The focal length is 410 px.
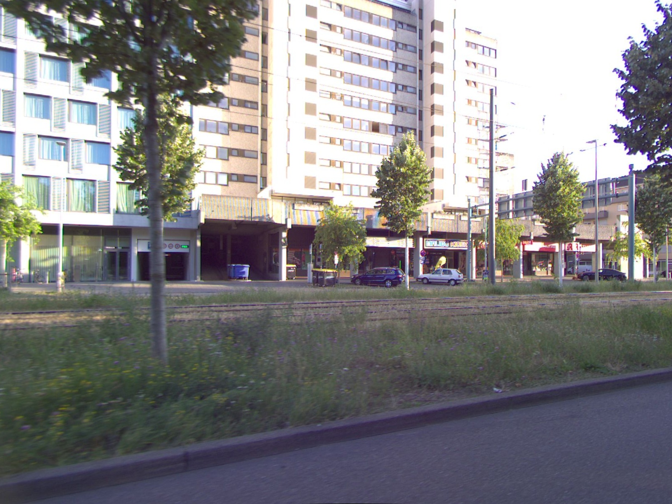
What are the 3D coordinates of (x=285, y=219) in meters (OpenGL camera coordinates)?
(-4.34, 2.68, -36.18)

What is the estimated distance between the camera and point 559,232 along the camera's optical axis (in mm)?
21511

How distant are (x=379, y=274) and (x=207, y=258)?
25.0 meters

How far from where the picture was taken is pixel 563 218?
2123 cm

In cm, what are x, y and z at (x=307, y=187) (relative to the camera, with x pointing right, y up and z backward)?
(-325, 722, -4819)

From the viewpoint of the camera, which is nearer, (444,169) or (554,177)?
(554,177)

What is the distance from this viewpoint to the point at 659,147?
8.07 m

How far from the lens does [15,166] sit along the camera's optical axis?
3019 cm

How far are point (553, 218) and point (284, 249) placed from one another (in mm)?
23100

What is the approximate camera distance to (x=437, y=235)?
44405mm

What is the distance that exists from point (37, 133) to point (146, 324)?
32233 millimetres

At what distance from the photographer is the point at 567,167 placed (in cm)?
2194

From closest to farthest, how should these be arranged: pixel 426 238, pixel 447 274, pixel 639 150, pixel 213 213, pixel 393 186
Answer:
1. pixel 639 150
2. pixel 393 186
3. pixel 213 213
4. pixel 447 274
5. pixel 426 238

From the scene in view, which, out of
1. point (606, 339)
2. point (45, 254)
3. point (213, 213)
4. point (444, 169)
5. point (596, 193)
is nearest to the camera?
point (606, 339)

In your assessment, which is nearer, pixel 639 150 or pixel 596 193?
pixel 639 150

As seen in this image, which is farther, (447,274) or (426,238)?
(426,238)

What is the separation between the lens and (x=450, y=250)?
53.0 meters

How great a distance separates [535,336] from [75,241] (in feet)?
146

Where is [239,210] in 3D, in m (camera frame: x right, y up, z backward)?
(-7.57, 3.15, -33.04)

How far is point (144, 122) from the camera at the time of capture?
429cm

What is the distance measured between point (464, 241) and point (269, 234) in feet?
70.5

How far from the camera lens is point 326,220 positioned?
33.7m

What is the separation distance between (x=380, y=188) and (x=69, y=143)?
25.9 meters
